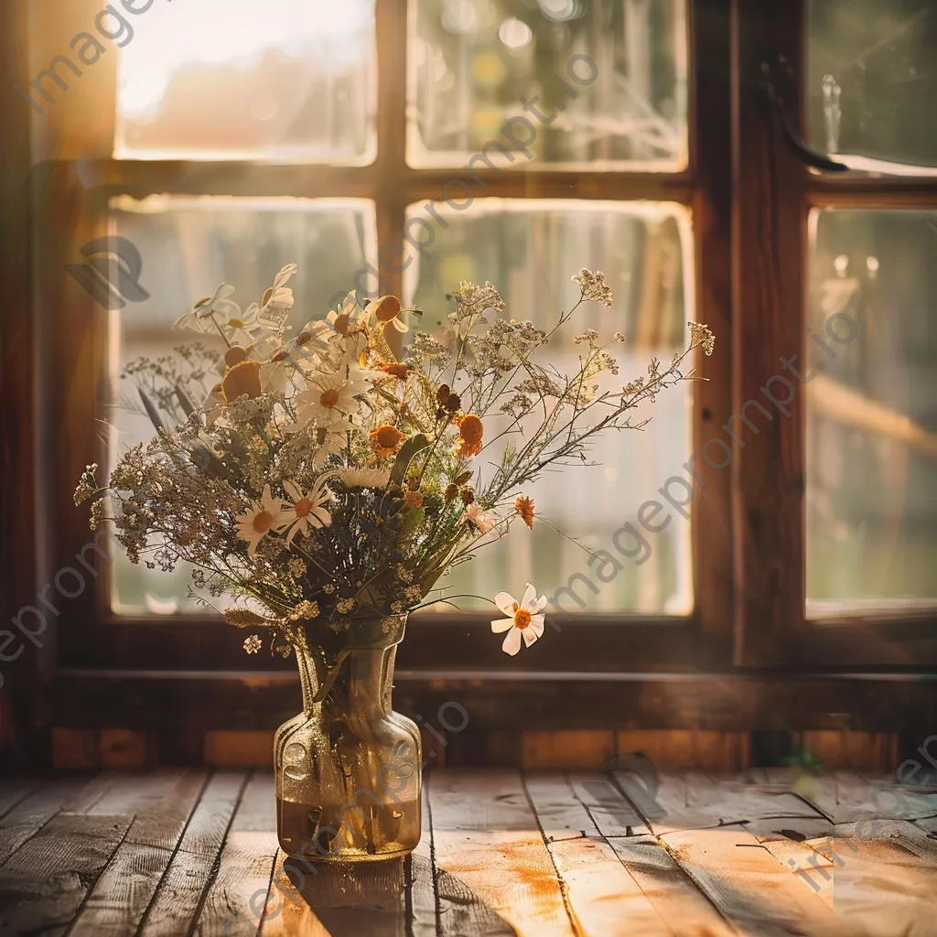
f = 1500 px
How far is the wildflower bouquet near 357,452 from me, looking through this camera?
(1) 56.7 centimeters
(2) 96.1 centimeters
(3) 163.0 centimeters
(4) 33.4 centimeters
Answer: 2
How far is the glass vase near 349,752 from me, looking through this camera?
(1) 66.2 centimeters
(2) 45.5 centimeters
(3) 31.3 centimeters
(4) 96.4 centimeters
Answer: 4
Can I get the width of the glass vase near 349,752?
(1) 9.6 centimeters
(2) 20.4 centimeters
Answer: 1
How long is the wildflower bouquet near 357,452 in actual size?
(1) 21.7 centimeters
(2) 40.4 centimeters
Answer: 2
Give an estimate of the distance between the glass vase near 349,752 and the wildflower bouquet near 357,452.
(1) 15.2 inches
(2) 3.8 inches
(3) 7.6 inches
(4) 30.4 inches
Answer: 3
